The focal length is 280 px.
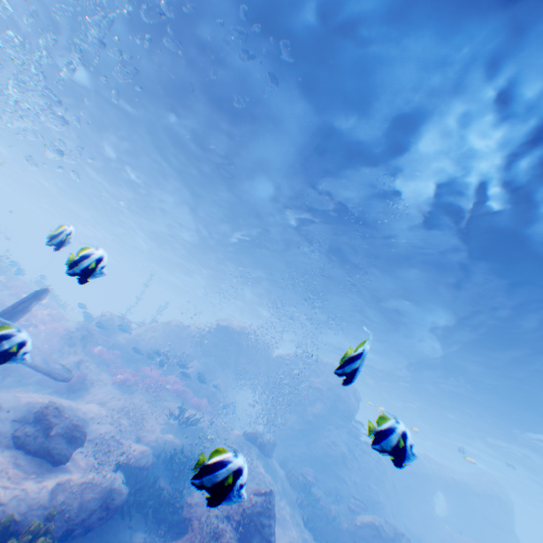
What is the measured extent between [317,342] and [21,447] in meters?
27.7

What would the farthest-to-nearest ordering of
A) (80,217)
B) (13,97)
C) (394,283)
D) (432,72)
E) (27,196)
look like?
1. (27,196)
2. (80,217)
3. (13,97)
4. (394,283)
5. (432,72)

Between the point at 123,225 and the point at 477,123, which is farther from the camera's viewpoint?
the point at 123,225

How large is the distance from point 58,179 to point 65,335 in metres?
24.1

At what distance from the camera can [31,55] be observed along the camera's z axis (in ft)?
51.5

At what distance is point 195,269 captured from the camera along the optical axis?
33508 millimetres

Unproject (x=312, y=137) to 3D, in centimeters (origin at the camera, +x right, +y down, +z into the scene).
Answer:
(152, -492, 1048)

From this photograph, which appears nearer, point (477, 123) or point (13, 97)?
point (477, 123)

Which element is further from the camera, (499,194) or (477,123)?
(499,194)

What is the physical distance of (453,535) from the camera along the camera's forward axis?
962 inches

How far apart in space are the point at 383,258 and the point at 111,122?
17.3m

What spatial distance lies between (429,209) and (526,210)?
2.67 m

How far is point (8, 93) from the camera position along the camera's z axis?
2119 centimetres

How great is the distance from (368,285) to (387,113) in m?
10.0

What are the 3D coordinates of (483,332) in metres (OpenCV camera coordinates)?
(10.86, 3.11, 14.42)

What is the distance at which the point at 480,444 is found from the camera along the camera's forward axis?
30370mm

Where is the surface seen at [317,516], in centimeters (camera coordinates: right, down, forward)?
(235, 1262, 1439)

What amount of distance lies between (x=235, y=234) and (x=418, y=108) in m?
14.2

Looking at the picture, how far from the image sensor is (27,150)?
99.0 feet

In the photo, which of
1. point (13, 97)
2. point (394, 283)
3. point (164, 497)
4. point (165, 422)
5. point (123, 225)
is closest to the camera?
point (164, 497)

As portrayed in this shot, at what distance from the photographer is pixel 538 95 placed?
254 inches

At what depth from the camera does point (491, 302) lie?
489 inches

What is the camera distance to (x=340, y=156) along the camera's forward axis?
10.5 meters
